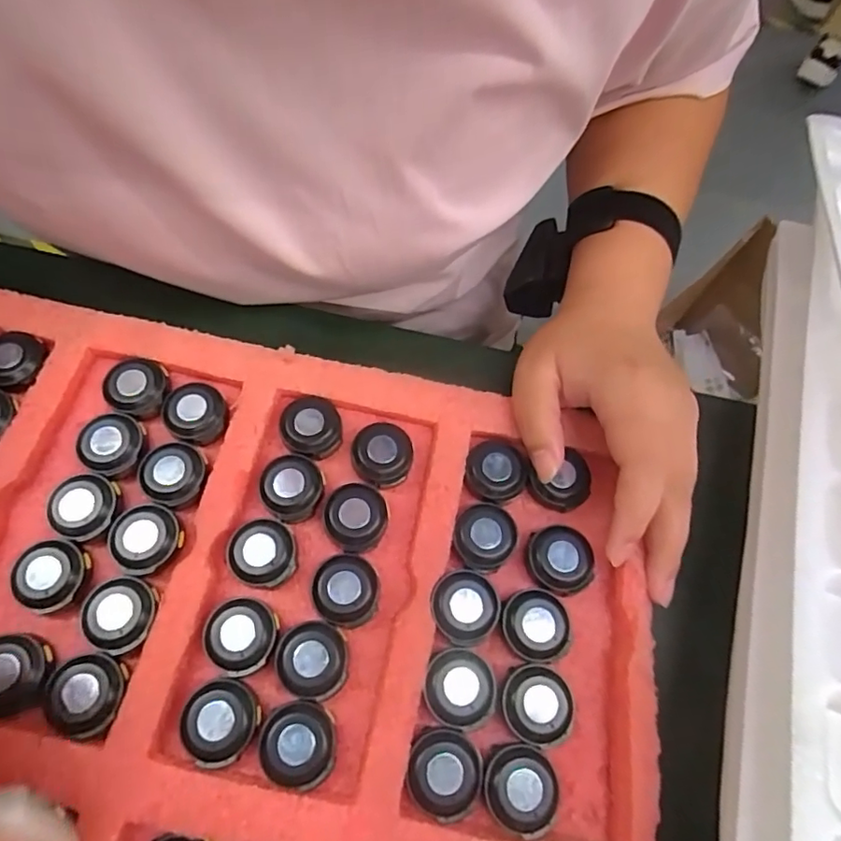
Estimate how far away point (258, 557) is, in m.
0.244
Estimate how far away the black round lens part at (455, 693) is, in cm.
23.1
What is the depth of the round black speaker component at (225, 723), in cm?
22.1
